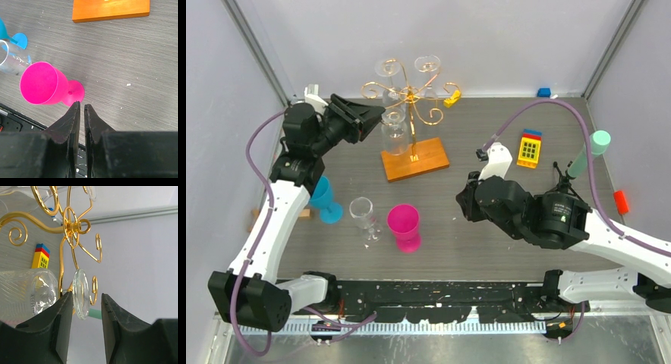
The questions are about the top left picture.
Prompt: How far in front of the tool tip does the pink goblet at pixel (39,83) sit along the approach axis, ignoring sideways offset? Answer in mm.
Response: 149

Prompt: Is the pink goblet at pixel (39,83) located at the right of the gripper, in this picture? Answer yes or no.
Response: no

